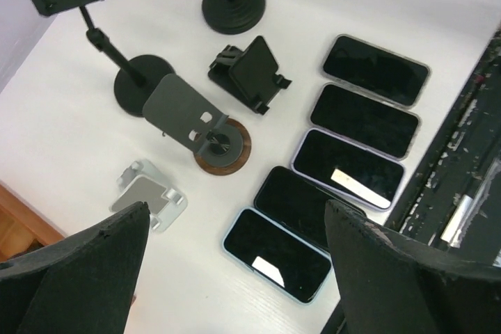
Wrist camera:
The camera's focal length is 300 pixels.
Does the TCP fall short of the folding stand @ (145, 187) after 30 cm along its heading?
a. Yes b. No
b
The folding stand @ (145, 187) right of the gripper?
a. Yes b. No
b
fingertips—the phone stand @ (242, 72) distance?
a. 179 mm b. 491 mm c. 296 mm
c
